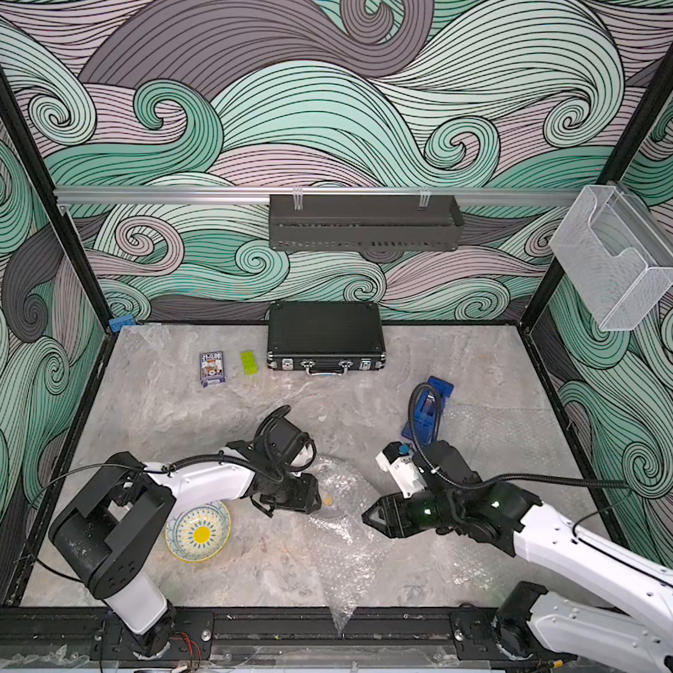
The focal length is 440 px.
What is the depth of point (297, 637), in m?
0.757
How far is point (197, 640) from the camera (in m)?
0.736
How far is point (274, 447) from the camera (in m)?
0.726
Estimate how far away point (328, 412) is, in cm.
104.9
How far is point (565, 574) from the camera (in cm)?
51.7
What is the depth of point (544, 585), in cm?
65.8
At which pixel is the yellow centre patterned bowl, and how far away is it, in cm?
(199, 535), 85.7 cm
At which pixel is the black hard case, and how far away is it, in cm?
(311, 336), 114.6 cm
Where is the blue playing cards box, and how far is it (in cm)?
(211, 363), 112.5 cm
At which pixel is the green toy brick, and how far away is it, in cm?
(248, 360), 113.8 cm
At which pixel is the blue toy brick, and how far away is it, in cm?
(117, 324), 124.6 cm
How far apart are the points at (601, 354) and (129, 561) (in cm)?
102.9
